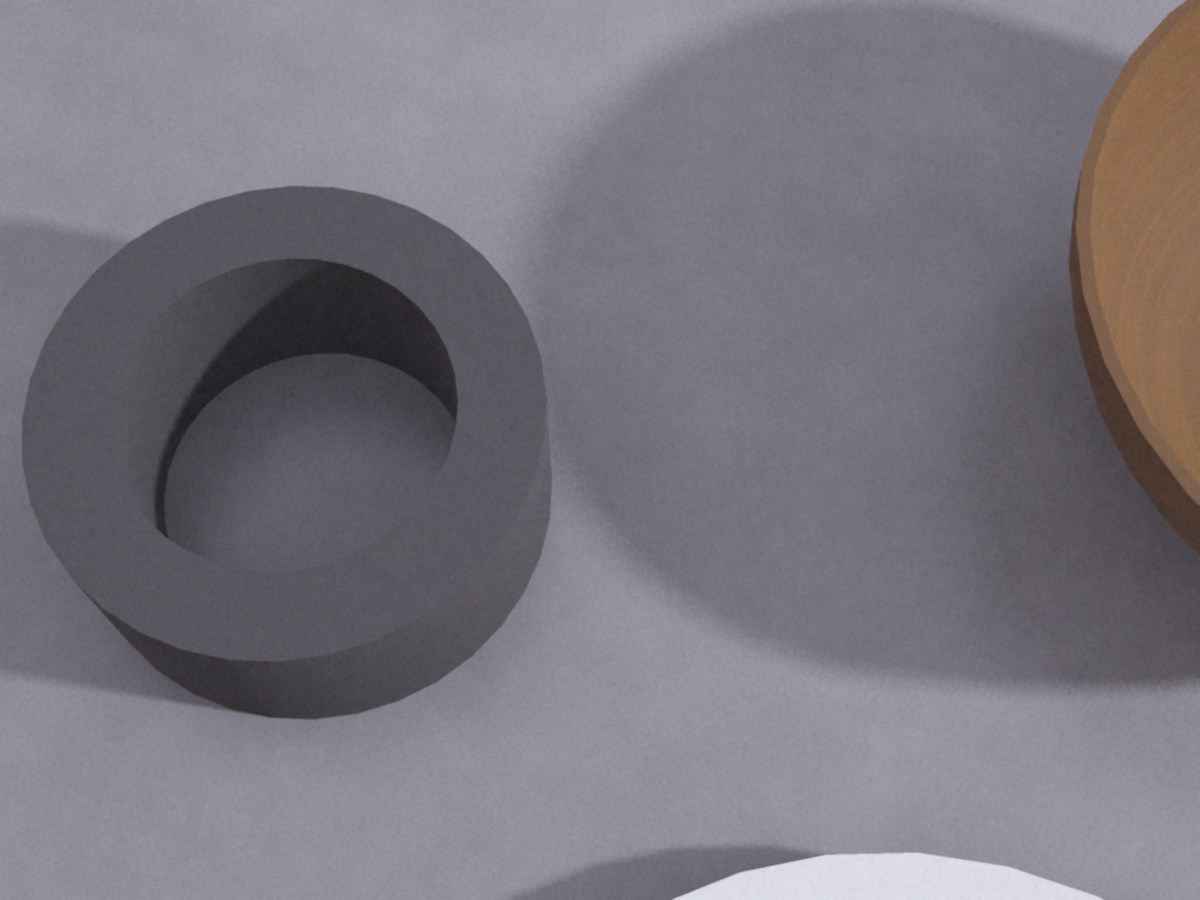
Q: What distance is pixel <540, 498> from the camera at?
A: 37.5 cm.
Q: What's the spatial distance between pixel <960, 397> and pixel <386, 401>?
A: 14.5 cm.
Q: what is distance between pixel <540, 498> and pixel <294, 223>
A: 8.6 cm.
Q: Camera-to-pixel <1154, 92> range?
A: 39.1 cm.
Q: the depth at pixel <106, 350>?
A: 36.8 cm.
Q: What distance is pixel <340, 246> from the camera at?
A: 37.8 cm.
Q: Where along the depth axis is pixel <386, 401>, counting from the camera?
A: 41.6 cm.
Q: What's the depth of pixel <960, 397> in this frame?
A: 41.7 cm.
